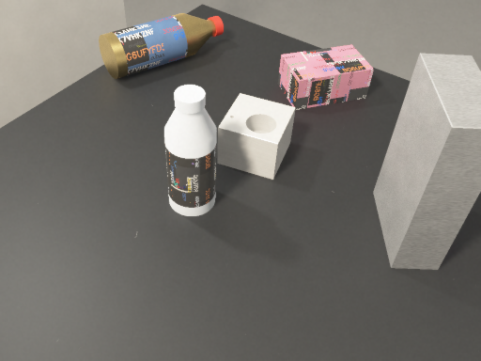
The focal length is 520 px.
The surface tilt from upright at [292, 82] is 0 deg.
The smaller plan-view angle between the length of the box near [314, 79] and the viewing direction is 69 deg.
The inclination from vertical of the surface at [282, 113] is 90 deg.
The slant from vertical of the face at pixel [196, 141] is 25 deg.
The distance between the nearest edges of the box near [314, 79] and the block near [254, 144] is 7.1cm.
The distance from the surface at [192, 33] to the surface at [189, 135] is 32.2cm.
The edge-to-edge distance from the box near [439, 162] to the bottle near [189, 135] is 19.1cm.
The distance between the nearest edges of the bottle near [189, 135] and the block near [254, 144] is 4.1cm.
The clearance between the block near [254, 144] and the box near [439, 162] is 12.0cm.
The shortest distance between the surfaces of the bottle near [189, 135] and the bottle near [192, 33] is 22.1cm.
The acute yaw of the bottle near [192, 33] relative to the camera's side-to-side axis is 34 deg.
